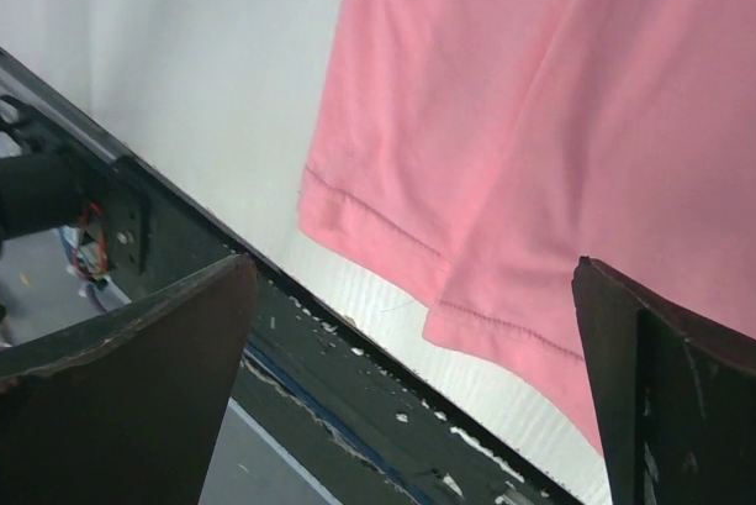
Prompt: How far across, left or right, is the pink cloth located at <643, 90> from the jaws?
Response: 7.7 cm to the right, roughly.

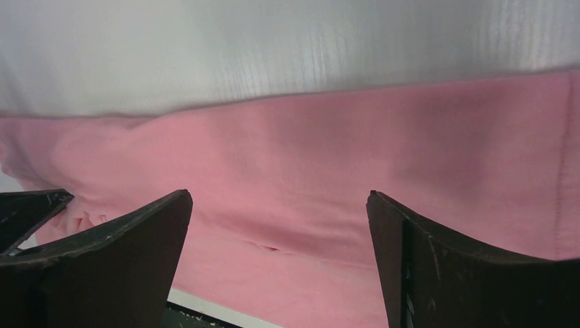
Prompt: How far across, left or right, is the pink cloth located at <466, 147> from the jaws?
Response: 9.4 cm to the right, roughly.

